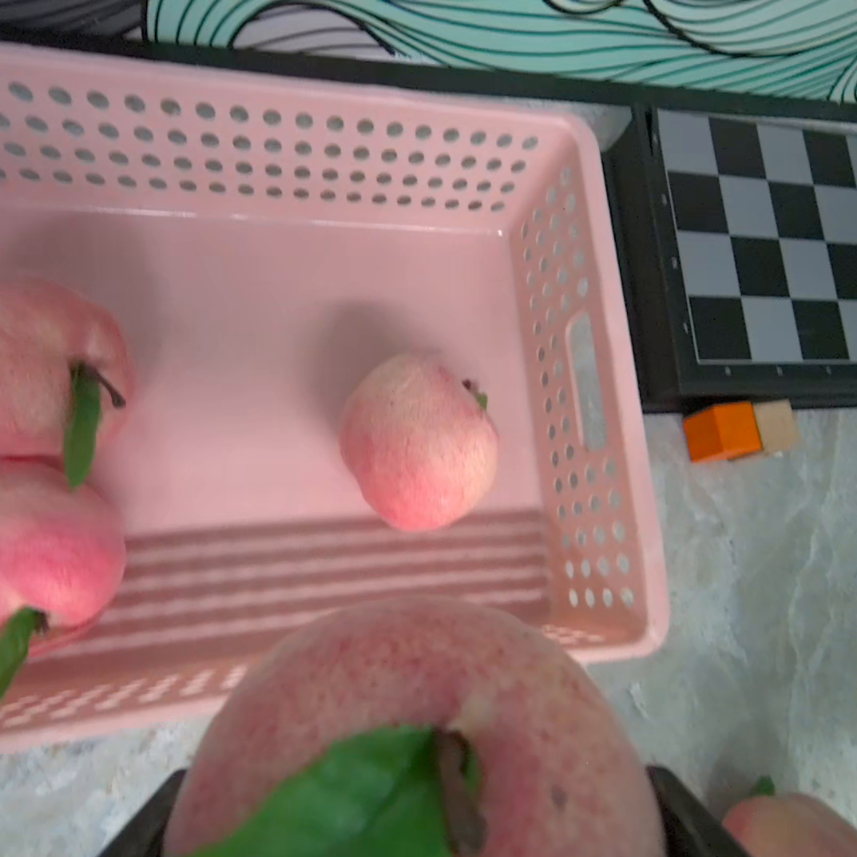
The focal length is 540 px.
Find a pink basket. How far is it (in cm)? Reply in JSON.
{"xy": [189, 80], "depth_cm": 23.5}
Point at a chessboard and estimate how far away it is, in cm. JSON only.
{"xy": [847, 247], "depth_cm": 36.5}
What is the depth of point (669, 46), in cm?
40.1
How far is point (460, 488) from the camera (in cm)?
24.8
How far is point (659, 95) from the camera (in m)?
0.426
